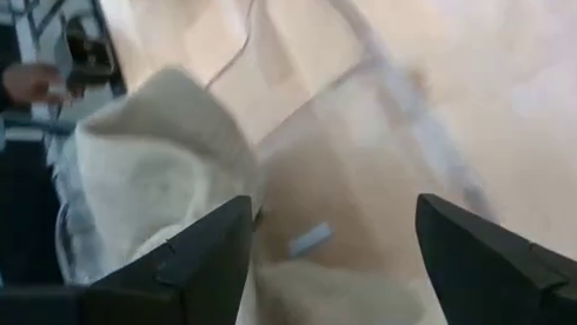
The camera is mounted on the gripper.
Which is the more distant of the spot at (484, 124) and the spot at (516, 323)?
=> the spot at (484, 124)
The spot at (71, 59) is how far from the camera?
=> about 0.370 m
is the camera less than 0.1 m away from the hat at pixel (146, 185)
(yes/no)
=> no
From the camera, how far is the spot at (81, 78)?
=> about 0.379 m
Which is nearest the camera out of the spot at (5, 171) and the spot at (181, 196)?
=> the spot at (181, 196)
